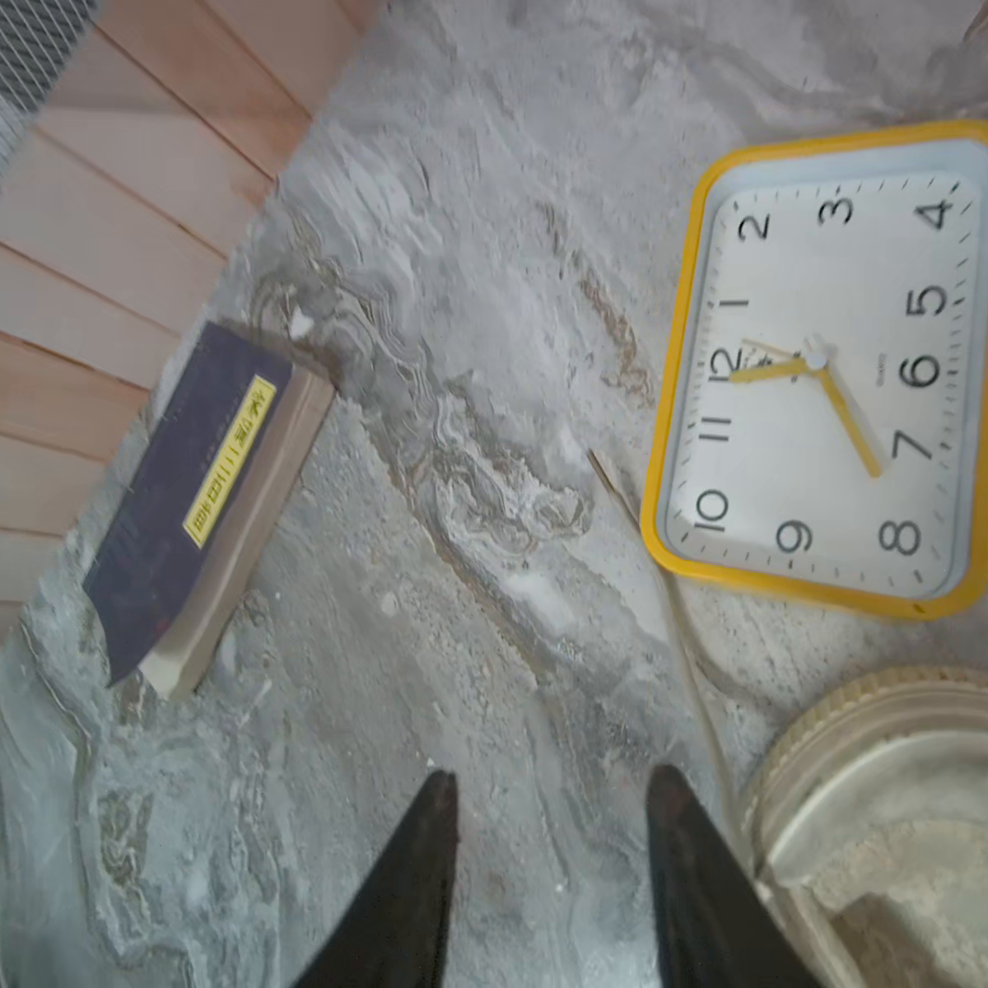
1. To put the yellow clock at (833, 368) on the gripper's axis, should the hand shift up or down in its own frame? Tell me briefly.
The gripper should go up.
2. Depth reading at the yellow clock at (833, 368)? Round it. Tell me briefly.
0.18 metres, roughly.
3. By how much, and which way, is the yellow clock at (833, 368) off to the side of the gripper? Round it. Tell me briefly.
Should be 0.09 metres right.
